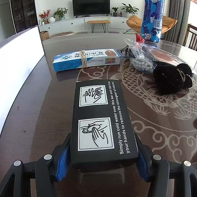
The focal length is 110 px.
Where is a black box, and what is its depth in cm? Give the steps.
Position in the image: (102, 119)
Edge pixels: (71, 128), (130, 121)
Apparent size = √((130 − 71)² + (128 − 121)²) = 59 px
True size ≈ 5.9 cm
Depth = focal length × true size / apparent size = 110 × 5.9 / 59 = 11.0 cm
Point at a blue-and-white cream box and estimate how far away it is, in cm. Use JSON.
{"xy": [86, 59], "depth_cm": 21.7}
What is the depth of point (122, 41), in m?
0.365
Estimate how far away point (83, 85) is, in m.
0.141
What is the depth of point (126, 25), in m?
2.082
